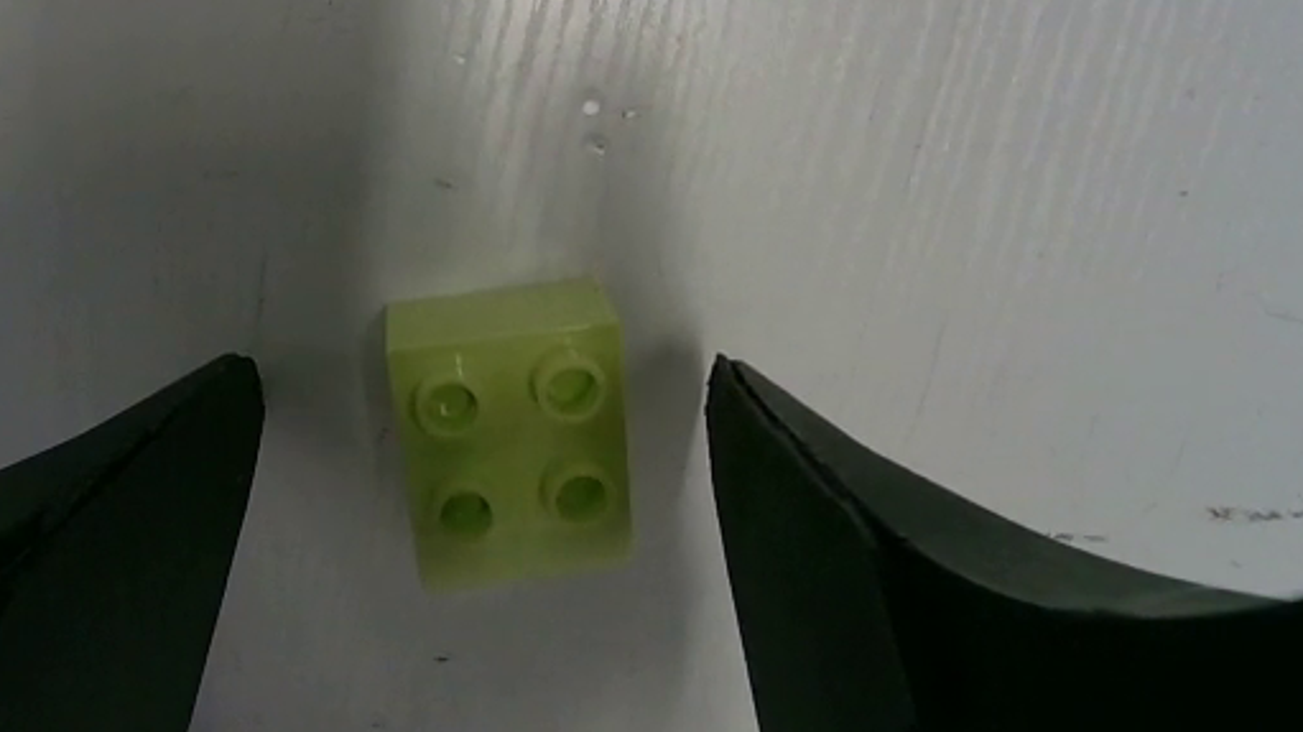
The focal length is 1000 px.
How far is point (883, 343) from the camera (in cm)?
16.1
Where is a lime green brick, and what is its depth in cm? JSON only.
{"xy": [511, 434], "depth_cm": 13.7}
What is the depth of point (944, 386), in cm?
16.5
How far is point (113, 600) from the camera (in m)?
0.10
